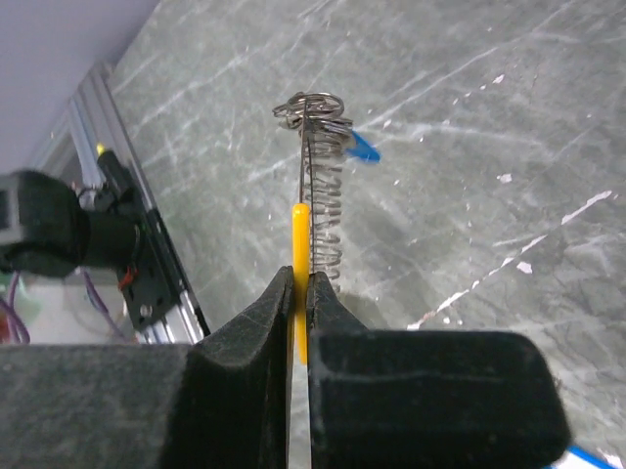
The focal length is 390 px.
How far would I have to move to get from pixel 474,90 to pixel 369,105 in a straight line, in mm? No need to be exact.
81 mm
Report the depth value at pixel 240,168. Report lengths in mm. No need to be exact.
378 mm
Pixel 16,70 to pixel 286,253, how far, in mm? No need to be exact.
481 mm
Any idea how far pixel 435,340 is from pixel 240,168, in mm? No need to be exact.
362 mm
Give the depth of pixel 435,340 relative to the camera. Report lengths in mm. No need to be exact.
34 mm
